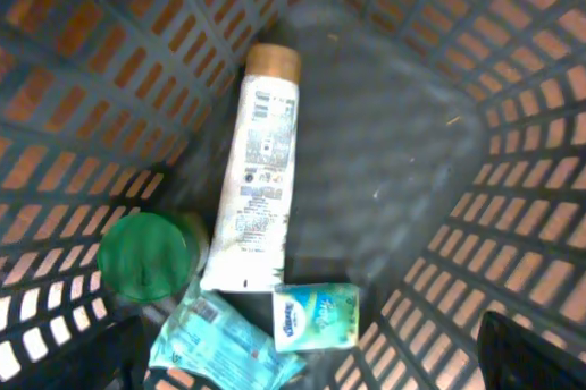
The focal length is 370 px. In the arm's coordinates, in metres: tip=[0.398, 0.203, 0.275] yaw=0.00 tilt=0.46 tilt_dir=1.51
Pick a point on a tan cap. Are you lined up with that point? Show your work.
Tan cap: pixel (274, 62)
Spot straight below the gripper: (306, 241)
Gap right in the picture ≈ -0.029 m
Gap up in the picture ≈ 0.152 m
Picture right, in the arm's axes = (cos(yaw), sin(yaw)) = (cos(0.00), sin(0.00)) = (1.000, 0.000)
Picture up, in the arm's axes = (-sin(yaw), cos(yaw)) = (0.000, 1.000)
Move = gap right * picture right + gap up * picture up = -0.029 * (1.000, 0.000) + 0.152 * (0.000, 1.000) = (-0.029, 0.152) m
Goal = tip + move = (0.398, 0.203) + (-0.029, 0.152) = (0.369, 0.355) m
Length of the move = sqrt((-0.029)^2 + 0.152^2) = 0.155 m
Lined up (within 0.02 m)? 0.155 >= 0.02, so no
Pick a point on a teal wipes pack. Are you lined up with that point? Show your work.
Teal wipes pack: pixel (218, 352)
Spot straight below the gripper: (306, 241)
Gap right in the picture ≈ -0.073 m
Gap up in the picture ≈ -0.090 m
Picture right, in the arm's axes = (cos(yaw), sin(yaw)) = (cos(0.00), sin(0.00)) = (1.000, 0.000)
Picture up, in the arm's axes = (-sin(yaw), cos(yaw)) = (0.000, 1.000)
Move = gap right * picture right + gap up * picture up = -0.073 * (1.000, 0.000) + (-0.090) * (0.000, 1.000) = (-0.073, -0.090) m
Goal = tip + move = (0.398, 0.203) + (-0.073, -0.090) = (0.325, 0.113) m
Length of the move = sqrt((-0.073)^2 + (-0.090)^2) = 0.116 m
Lined up (within 0.02 m)? 0.116 >= 0.02, so no
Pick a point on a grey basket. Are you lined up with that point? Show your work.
Grey basket: pixel (542, 147)
Spot straight below the gripper: (306, 241)
Gap right in the picture ≈ 0.169 m
Gap up in the picture ≈ 0.077 m
Picture right, in the arm's axes = (cos(yaw), sin(yaw)) = (cos(0.00), sin(0.00)) = (1.000, 0.000)
Picture up, in the arm's axes = (-sin(yaw), cos(yaw)) = (0.000, 1.000)
Move = gap right * picture right + gap up * picture up = 0.169 * (1.000, 0.000) + 0.077 * (0.000, 1.000) = (0.169, 0.077) m
Goal = tip + move = (0.398, 0.203) + (0.169, 0.077) = (0.567, 0.280) m
Length of the move = sqrt(0.169^2 + 0.077^2) = 0.186 m
Lined up (within 0.02 m)? 0.186 >= 0.02, so no
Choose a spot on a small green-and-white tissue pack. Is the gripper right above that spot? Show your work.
Small green-and-white tissue pack: pixel (317, 315)
Spot straight below the gripper: (306, 241)
Gap right in the picture ≈ 0.010 m
Gap up in the picture ≈ -0.062 m
Picture right, in the arm's axes = (cos(yaw), sin(yaw)) = (cos(0.00), sin(0.00)) = (1.000, 0.000)
Picture up, in the arm's axes = (-sin(yaw), cos(yaw)) = (0.000, 1.000)
Move = gap right * picture right + gap up * picture up = 0.010 * (1.000, 0.000) + (-0.062) * (0.000, 1.000) = (0.010, -0.062) m
Goal = tip + move = (0.398, 0.203) + (0.010, -0.062) = (0.408, 0.141) m
Length of the move = sqrt(0.010^2 + (-0.062)^2) = 0.063 m
Lined up (within 0.02 m)? 0.063 >= 0.02, so no
